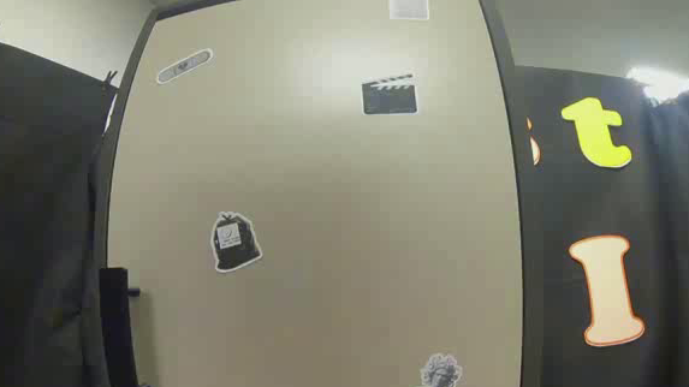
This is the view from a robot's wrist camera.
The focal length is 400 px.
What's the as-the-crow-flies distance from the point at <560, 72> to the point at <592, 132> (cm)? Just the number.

30.8

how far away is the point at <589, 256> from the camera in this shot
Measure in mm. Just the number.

931

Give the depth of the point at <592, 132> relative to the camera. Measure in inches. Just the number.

42.8

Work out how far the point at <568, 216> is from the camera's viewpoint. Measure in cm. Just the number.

103.7

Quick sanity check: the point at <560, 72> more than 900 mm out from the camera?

Yes

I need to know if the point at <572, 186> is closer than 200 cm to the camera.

Yes

